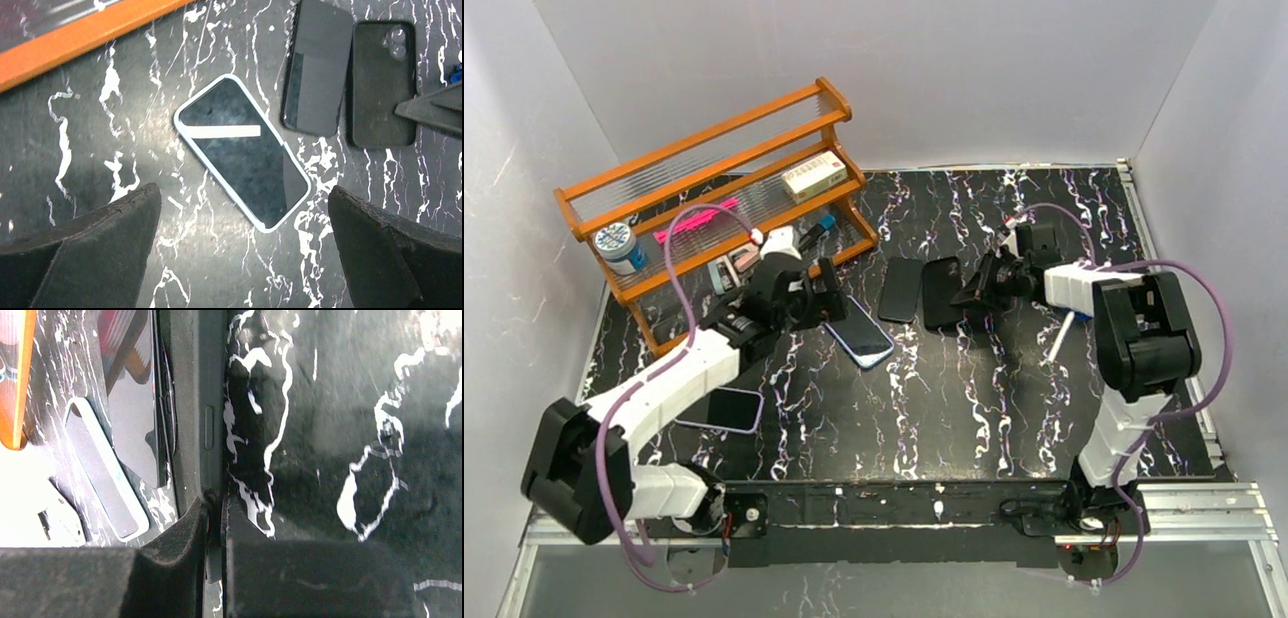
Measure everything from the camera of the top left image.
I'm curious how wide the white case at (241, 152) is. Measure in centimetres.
The white case at (241, 152): about 7.8 cm.
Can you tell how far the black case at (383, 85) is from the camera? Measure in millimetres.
Looks like 328 mm.
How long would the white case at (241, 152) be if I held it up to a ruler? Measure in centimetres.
I'd guess 15.3 cm.
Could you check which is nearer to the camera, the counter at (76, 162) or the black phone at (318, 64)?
The counter sits closer.
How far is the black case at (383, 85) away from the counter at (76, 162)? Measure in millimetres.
I'd say 330 mm.
